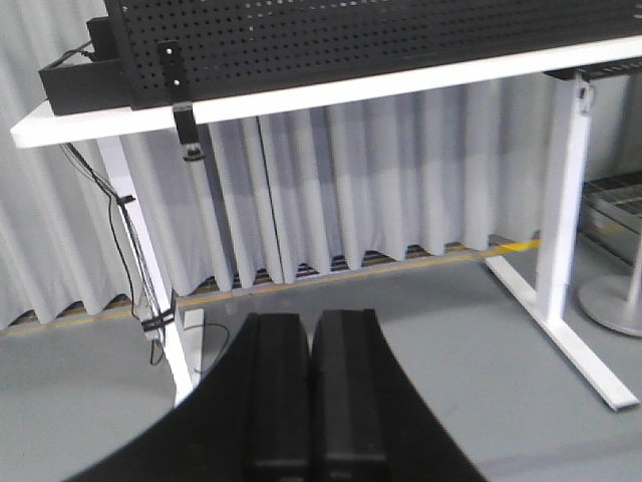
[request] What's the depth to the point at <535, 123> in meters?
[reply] 1.64
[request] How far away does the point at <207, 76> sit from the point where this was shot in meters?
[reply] 0.78
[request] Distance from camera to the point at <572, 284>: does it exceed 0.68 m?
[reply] Yes.
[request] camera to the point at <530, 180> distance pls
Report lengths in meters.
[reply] 1.73
